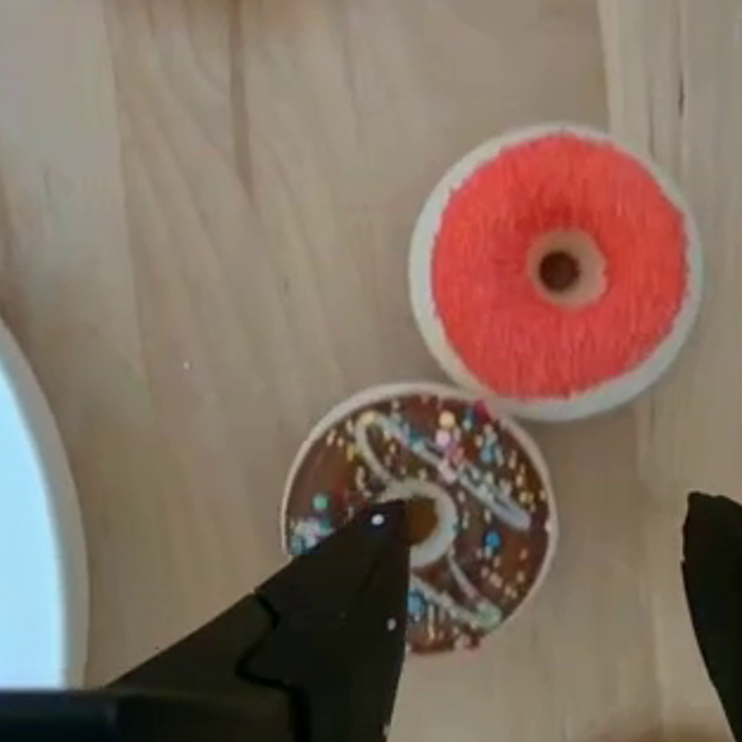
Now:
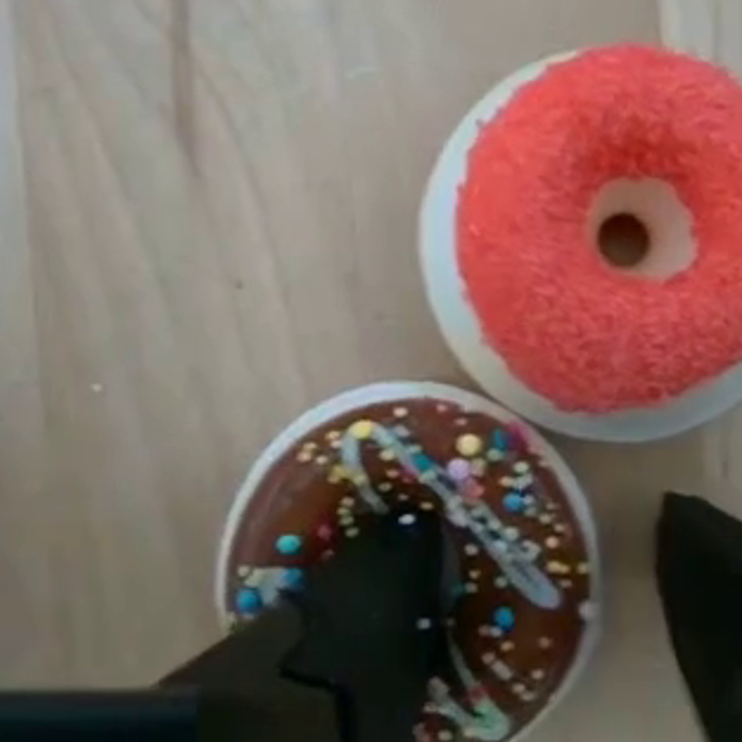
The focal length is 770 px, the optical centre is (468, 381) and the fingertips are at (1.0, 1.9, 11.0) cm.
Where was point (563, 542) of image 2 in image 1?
[526, 479]
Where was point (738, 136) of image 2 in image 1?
[635, 205]
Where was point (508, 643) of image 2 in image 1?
[497, 559]
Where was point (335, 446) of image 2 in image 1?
[350, 432]
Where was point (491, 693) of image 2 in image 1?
[489, 597]
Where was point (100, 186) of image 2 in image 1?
[182, 211]
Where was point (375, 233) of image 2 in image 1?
[387, 247]
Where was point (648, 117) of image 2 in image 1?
[571, 191]
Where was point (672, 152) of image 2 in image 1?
[588, 216]
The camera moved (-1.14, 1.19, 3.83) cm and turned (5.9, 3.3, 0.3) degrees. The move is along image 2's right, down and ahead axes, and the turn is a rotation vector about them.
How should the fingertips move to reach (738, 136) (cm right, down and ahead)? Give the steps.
In image 1: (635, 205)
Lens distortion: small
With the camera's turn undone = (635, 205) rotated by (-5.9, -3.3, -0.3) degrees = (586, 287)
Disparity in x = 586 - 738 = -152 px
Pixels from centre = 586 - 468 = 118 px
Depth = (focal length * move right - pixels from centre * move ahead) / disparity = (770 * (-1.14) - 118 * 3.83) / (-152) = (-877.8 - 451.94) / (-152) = -1329.74 / (-152) = 8.7 cm
Right of the camera = (x - centre x) * depth / focal length = (738 - 468) * 8.7 / 770 = 3.1 cm
Down from the camera = (y - centre y) * depth / focal length = (136 - 381) * 8.7 / 770 = -2.8 cm
Offset = (right, down, depth) - fingertips = (3.1, -2.8, 8.7) - (1.0, 1.9, 11.0) = (2.1, -4.7, -2.3) cm
Between the fingers? no
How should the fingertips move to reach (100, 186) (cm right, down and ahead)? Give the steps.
In image 1: (182, 211)
Lens distortion: small
With the camera's turn undone = (182, 211) rotated by (-5.9, -3.3, -0.3) degrees = (135, 291)
Disparity in y = 291 - 186 = 105 px
Pixels from centre = 291 - 381 = -90 px
Depth = (focal length * move down - pixels from centre * move ahead) / disparity = (770 * 1.19 - (-90) * 3.83) / 105 = (916.3 - (-344.7)) / 105 = 1261 / 105 = 12.0 cm
Right of the camera = (x - centre x) * depth / focal length = (100 - 468) * 12.0 / 770 = -5.7 cm
Down from the camera = (y - centre y) * depth / focal length = (186 - 381) * 12.0 / 770 = -3.0 cm
Offset = (right, down, depth) - fingertips = (-5.7, -3.0, 12.0) - (1.0, 1.9, 11.0) = (-6.7, -4.9, 1.0) cm
Between the fingers? no
